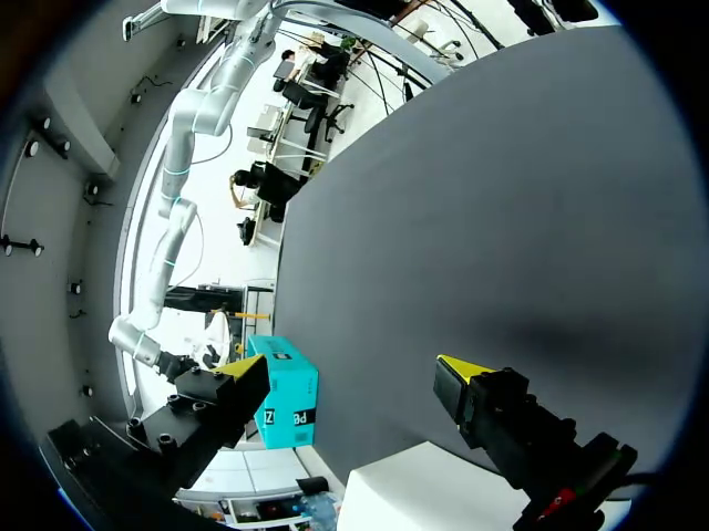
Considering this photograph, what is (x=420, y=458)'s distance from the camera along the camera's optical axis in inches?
9.19

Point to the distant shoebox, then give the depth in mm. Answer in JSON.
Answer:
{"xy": [289, 398], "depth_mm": 573}

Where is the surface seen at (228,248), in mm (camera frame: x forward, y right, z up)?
(2985, -1752, 328)

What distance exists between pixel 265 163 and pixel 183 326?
2.483m

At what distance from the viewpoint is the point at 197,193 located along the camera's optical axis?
2742 millimetres

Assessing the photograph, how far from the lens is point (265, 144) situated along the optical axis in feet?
10.159

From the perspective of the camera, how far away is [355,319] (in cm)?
50.9

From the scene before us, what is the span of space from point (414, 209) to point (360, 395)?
38.8 cm

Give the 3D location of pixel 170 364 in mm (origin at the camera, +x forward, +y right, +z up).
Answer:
(538, -586, -300)

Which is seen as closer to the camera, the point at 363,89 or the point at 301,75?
the point at 363,89

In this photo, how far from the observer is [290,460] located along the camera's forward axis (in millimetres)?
2463

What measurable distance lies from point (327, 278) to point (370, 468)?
50.8cm

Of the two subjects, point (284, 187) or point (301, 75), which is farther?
point (301, 75)

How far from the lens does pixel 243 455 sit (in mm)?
2269

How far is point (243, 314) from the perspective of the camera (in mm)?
2404

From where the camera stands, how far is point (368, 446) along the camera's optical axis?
392 millimetres

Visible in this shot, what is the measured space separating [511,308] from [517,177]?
0.552ft

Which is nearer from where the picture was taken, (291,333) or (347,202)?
(347,202)
